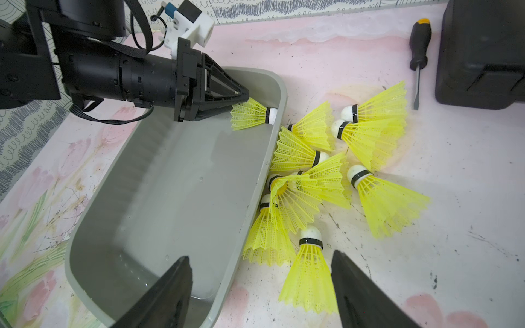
<question>What's the left-right separation from the fingertips to the yellow-green shuttlecock at pixel (392,205) in centimeters?</question>
<answer>right 12.6 cm</answer>
<question>How far past the fingertips, in the pointing direction, is the yellow-green shuttlecock at pixel (392,205) in centimeters?</question>
<answer>7.7 cm</answer>
<question>In the gripper's camera frame: up or down to point at the screwdriver at pixel (422,31)?</question>
<answer>up</answer>
